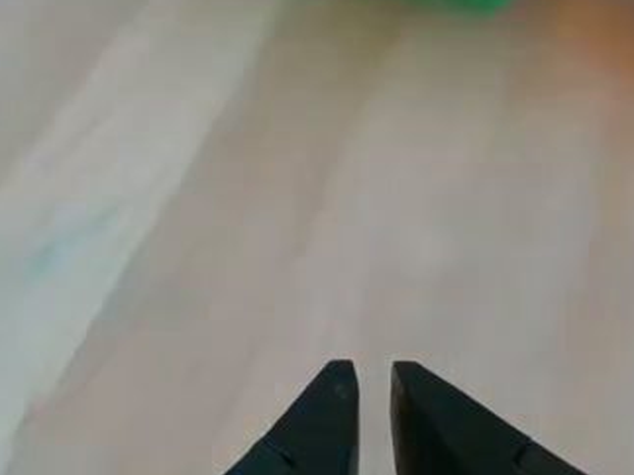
- Need depth of pixel (40, 77) from the camera. (Unit: cm) Digits only.
= 22.7
- Quick one: pixel (603, 252) nearer the lens than pixel (103, 379)? True or false?
= False
- Estimate depth: pixel (63, 116). (Unit: cm) Digits only.
= 22.1
- Depth estimate for pixel (140, 65), please. (Unit: cm) Digits only.
= 23.9
- I'd like to know the distance between pixel (287, 6) and pixel (63, 116). (Unit: cm) Digits only.
= 10.5
- What's the length of the vector from pixel (40, 77) to pixel (603, 252)? (Unit: cm) Digits only.
= 21.5
- Compute the norm of the vector from pixel (103, 379) to pixel (118, 24). (Unit: cm) Digits only.
= 14.0
- How far from the camera would you say pixel (118, 24) is? (Unit: cm) Digits only.
= 24.7
